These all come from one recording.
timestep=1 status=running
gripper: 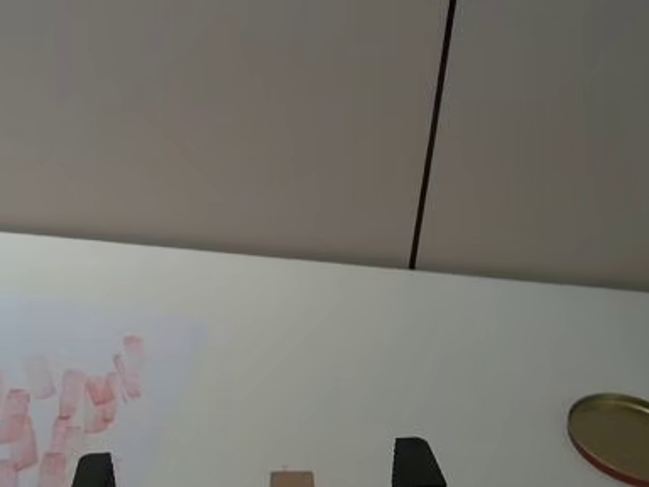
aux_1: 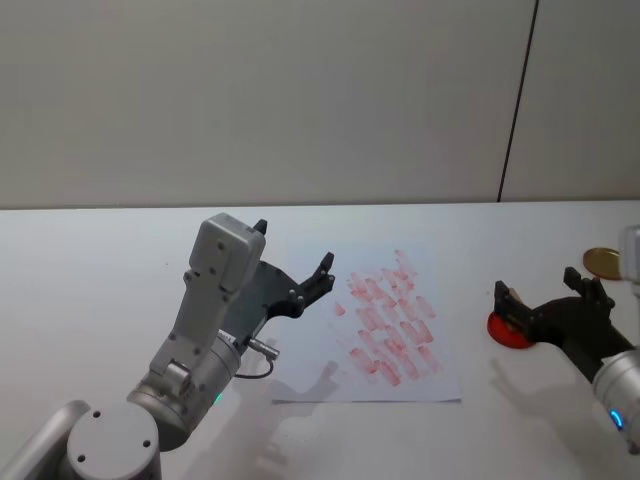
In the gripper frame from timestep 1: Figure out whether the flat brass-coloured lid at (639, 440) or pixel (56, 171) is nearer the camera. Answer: the flat brass-coloured lid at (639, 440)
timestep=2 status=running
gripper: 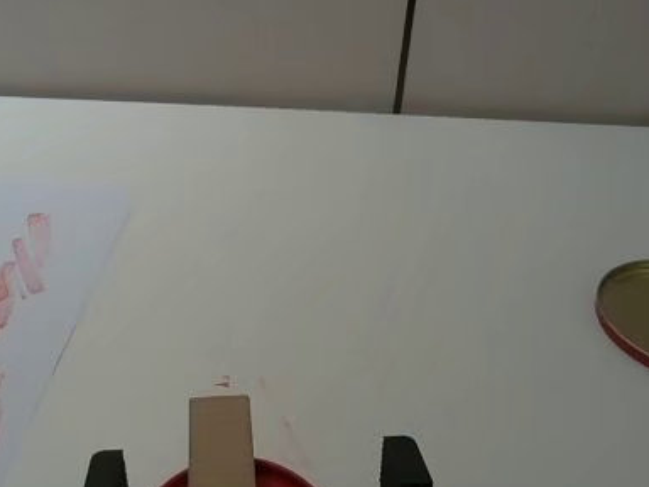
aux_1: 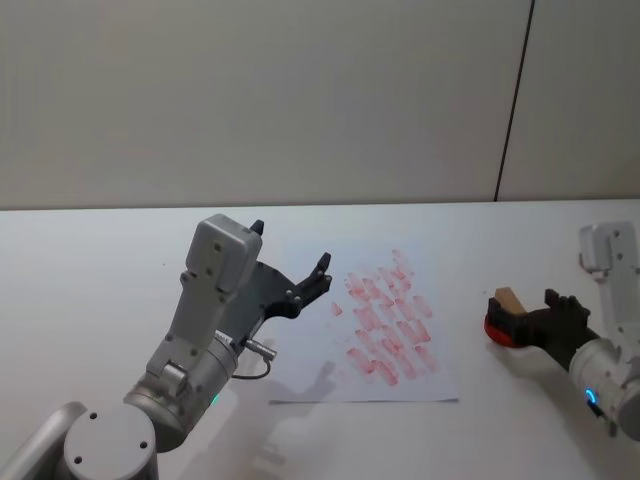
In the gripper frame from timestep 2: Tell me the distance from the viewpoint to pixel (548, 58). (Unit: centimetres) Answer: 38 centimetres
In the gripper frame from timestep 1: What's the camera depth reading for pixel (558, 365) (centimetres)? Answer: 41 centimetres
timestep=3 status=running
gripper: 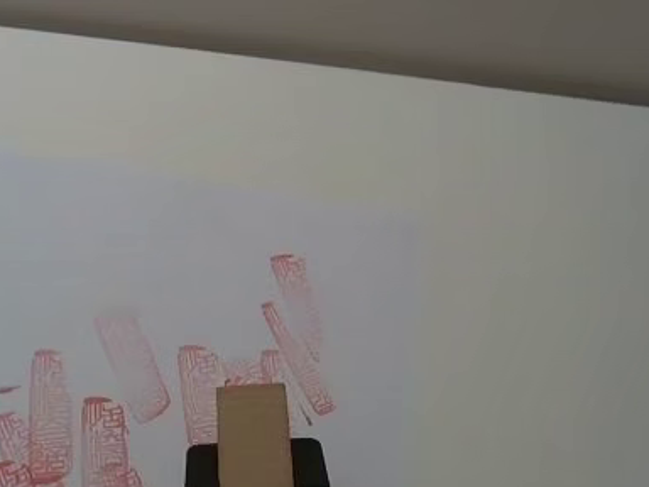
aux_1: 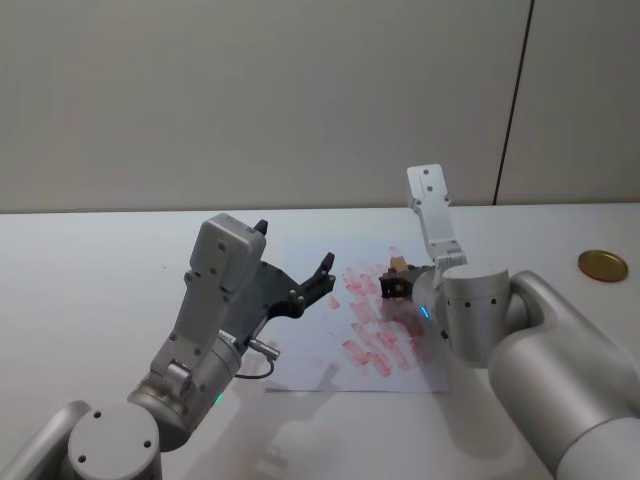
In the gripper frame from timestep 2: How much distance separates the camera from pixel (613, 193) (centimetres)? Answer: 35 centimetres
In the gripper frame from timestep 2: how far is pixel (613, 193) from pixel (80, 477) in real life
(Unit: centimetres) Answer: 28 centimetres
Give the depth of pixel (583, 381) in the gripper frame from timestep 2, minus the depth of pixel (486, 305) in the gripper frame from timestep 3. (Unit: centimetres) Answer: 7 centimetres
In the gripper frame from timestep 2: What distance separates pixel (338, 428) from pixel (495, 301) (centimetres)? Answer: 9 centimetres
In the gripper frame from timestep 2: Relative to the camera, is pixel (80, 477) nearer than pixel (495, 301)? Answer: yes
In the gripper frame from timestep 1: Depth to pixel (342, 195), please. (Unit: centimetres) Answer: 48 centimetres
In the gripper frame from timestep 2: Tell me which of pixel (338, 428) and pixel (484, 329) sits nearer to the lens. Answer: pixel (338, 428)
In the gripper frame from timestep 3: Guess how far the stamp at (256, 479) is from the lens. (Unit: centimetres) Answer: 15 centimetres
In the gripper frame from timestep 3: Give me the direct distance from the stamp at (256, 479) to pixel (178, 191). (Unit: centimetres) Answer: 9 centimetres
